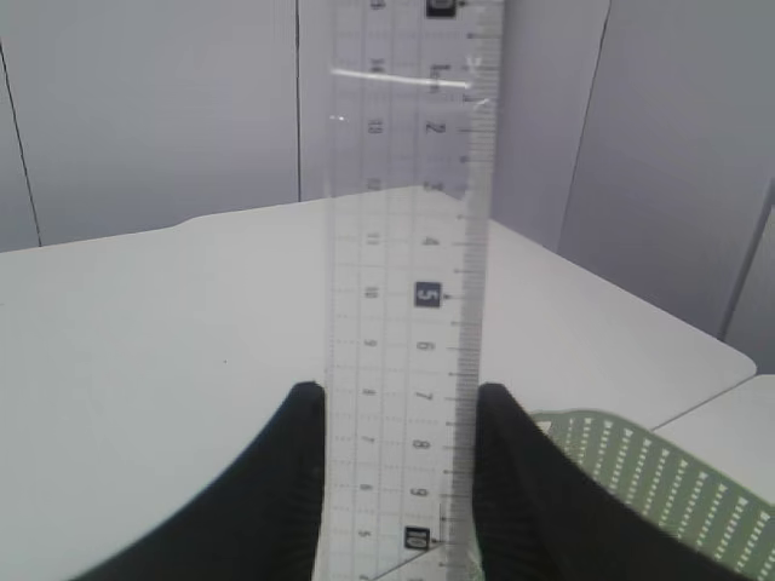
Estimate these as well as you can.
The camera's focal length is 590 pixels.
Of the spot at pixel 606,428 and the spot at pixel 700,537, the spot at pixel 700,537 is lower.
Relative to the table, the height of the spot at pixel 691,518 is 5.7 centimeters.
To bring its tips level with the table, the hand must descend 24.7 centimeters.
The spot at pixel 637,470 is 6.6 centimeters above the table.
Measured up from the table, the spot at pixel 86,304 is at 0.0 centimeters.
